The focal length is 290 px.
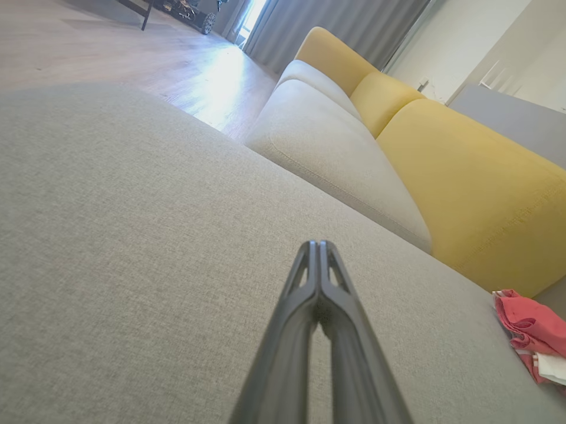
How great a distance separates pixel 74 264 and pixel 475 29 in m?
2.541

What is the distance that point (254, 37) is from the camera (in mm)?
3341

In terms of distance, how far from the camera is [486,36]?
1674 millimetres

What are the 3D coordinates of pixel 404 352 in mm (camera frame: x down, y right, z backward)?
(137, 118, -262)

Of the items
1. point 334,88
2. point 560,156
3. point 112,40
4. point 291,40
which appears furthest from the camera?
point 291,40

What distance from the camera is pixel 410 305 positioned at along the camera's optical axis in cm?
32.3

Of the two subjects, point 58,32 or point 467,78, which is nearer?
point 58,32

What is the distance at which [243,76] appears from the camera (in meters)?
2.458

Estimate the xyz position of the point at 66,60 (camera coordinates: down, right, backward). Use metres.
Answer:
(-0.565, -0.801, -1.149)

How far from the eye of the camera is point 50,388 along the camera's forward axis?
13.9 centimetres

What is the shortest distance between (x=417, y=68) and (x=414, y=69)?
1.47 inches

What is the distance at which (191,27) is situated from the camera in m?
2.847

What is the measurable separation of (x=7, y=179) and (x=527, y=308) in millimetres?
652

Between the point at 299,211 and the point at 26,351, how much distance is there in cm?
27.4

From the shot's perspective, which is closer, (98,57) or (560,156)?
(560,156)

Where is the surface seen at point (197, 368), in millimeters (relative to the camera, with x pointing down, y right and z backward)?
(94, -51, -174)

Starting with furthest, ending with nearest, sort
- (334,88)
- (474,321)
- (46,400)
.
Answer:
(334,88) > (474,321) > (46,400)

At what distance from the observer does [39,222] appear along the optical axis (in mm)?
197

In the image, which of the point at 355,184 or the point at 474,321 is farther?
the point at 355,184

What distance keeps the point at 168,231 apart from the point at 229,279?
6.2 centimetres

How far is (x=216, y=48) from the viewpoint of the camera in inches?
107.46

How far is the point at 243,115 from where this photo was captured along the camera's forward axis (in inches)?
69.01

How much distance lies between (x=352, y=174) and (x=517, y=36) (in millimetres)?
1697
